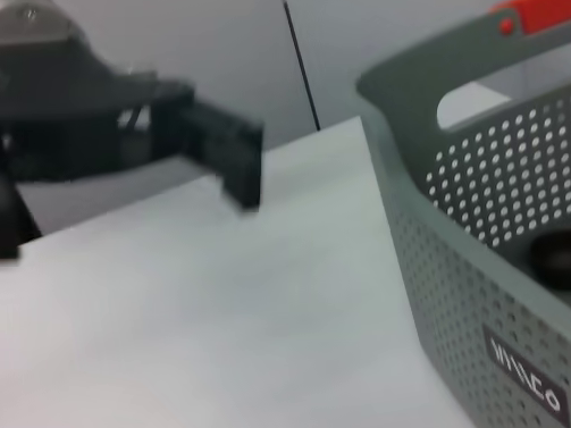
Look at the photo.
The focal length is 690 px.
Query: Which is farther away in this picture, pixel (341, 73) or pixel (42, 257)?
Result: pixel (341, 73)
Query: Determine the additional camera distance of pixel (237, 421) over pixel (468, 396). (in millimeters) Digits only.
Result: 79
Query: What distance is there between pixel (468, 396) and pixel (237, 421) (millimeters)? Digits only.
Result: 158
